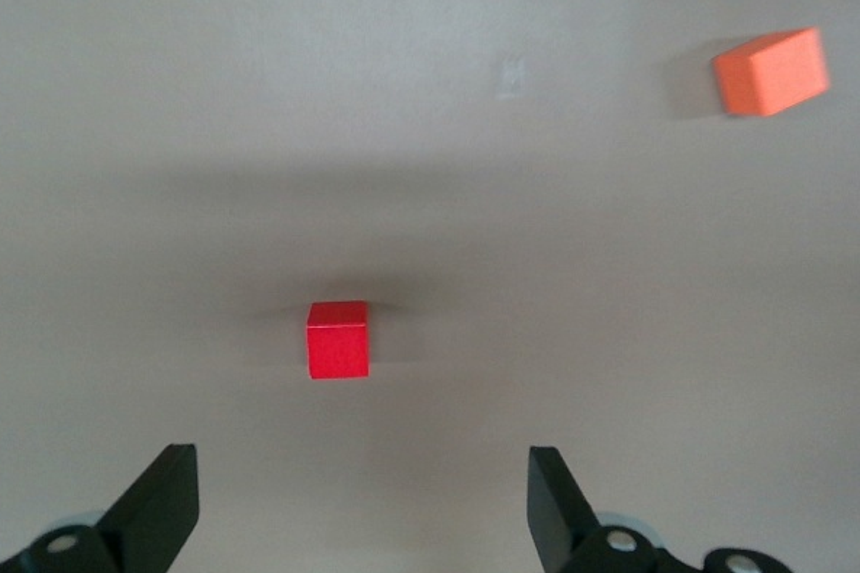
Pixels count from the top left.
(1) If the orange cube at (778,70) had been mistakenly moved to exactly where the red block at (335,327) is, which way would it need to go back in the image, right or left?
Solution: right
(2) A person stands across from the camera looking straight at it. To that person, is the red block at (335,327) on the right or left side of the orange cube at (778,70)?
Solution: right
